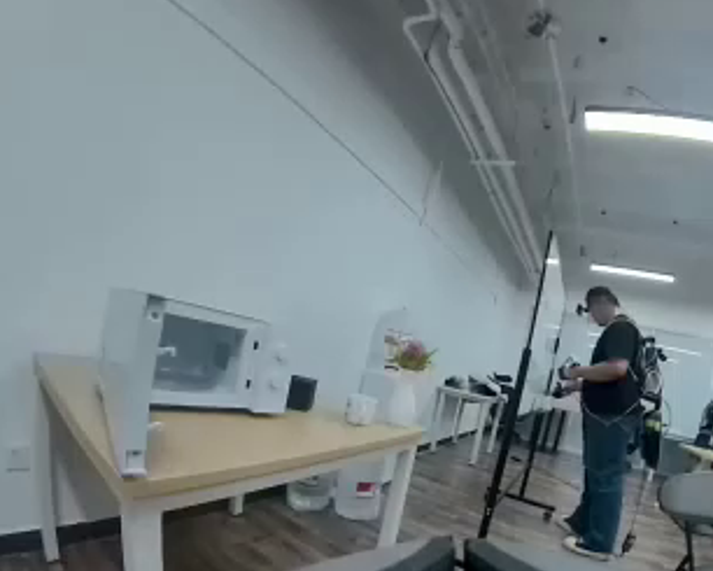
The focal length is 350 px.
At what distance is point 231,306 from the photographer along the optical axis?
5.721ft

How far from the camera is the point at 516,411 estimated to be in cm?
133.1

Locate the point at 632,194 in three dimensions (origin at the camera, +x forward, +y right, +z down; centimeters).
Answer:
(377.5, 351.2, -140.6)

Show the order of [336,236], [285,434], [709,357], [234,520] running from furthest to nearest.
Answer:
[709,357], [336,236], [234,520], [285,434]

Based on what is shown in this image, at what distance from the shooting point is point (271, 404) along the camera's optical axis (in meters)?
0.950

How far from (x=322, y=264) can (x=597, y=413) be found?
1.907 metres

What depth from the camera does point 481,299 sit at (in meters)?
4.420

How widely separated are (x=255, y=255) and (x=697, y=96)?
346.5 cm

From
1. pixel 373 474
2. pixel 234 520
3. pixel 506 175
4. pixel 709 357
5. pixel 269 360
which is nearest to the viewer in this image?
pixel 269 360

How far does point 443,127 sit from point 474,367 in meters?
2.980

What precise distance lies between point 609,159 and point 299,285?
3.836 m

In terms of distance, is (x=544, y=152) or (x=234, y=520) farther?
(x=544, y=152)

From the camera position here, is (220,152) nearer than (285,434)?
No

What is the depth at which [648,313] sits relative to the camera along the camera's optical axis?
4.265 meters

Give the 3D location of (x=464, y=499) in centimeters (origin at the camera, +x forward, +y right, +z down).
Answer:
(226.7, 77.1, 164.0)

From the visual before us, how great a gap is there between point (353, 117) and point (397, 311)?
1373mm

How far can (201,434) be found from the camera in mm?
697

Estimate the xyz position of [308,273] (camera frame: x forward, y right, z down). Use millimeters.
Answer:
(2131, -278, -70)

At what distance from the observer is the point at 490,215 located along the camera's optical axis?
4336 millimetres

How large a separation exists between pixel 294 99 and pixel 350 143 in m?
0.500

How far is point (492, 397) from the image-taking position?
346.0 cm

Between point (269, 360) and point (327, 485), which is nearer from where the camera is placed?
point (269, 360)

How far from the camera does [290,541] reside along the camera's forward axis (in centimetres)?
146.5
